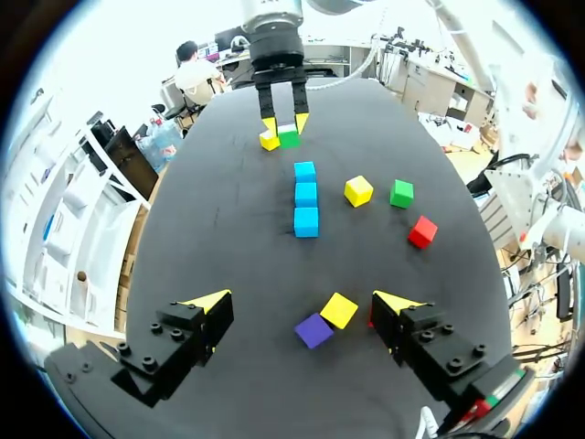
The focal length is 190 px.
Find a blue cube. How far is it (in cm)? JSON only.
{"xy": [305, 215], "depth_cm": 25.0}
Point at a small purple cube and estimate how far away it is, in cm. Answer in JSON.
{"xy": [313, 329], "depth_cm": 17.8}
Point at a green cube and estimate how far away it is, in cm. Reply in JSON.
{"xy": [403, 189], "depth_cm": 26.1}
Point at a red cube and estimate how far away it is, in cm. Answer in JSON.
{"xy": [423, 232], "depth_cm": 22.3}
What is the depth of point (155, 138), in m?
1.354
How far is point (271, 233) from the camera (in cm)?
27.3
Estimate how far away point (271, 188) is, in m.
0.316
